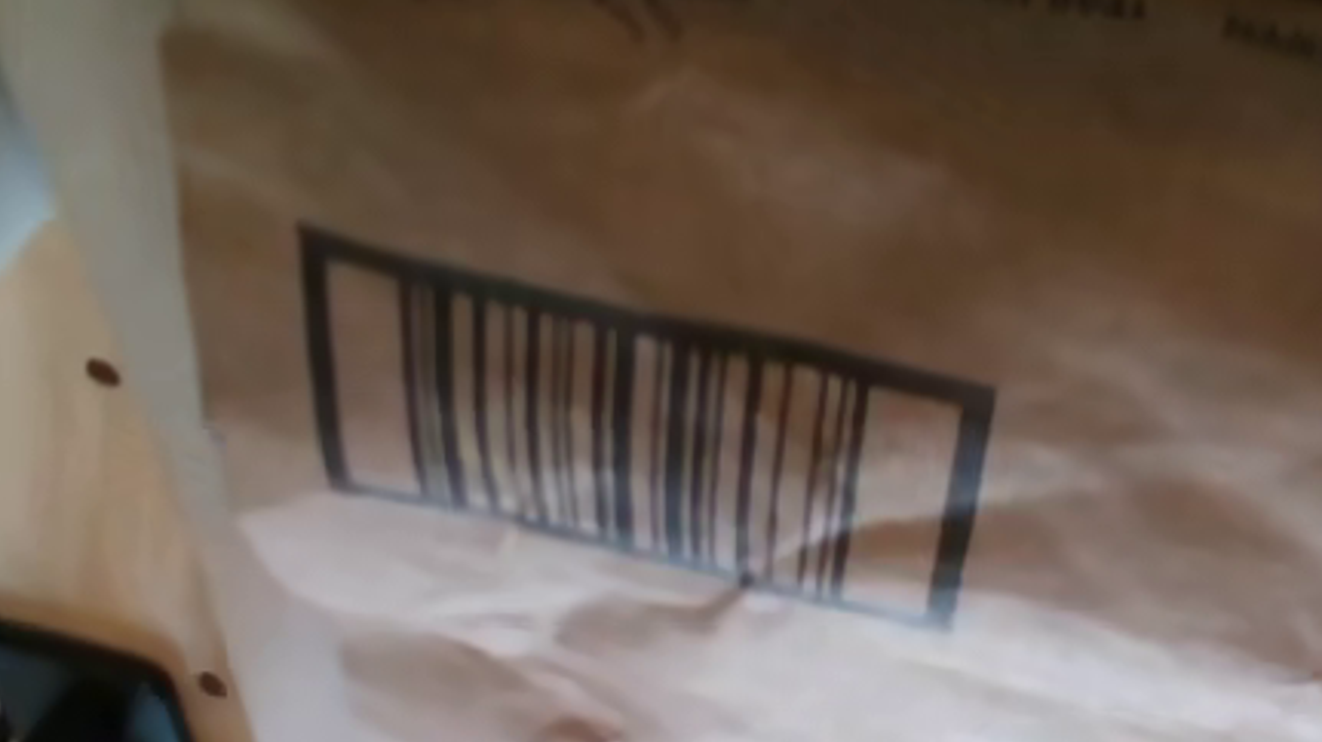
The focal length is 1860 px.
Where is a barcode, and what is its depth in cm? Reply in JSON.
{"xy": [642, 424], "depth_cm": 20.1}
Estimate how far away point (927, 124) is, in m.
0.18
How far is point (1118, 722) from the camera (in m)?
0.22
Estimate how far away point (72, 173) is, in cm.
23.1
